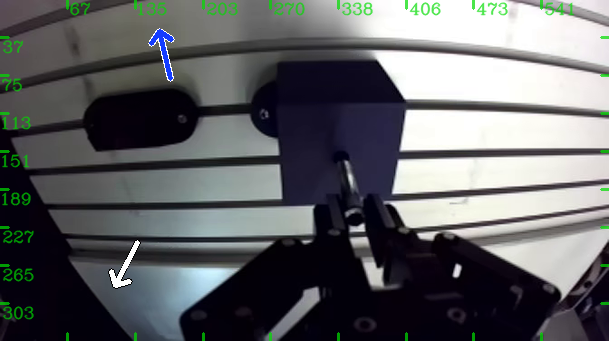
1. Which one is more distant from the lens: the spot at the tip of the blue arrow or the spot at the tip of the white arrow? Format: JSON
{"estimate": "spot at the tip of the white arrow"}
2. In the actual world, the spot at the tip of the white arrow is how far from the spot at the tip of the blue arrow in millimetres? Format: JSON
{"estimate_mm": 334}
